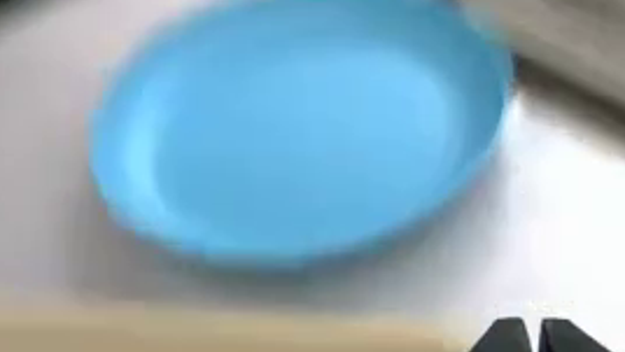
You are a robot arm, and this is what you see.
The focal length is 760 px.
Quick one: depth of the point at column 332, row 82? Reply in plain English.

It's 21.3 inches away.

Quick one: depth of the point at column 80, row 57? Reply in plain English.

It's 25.2 inches away.

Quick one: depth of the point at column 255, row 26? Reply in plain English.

It's 22.7 inches away.

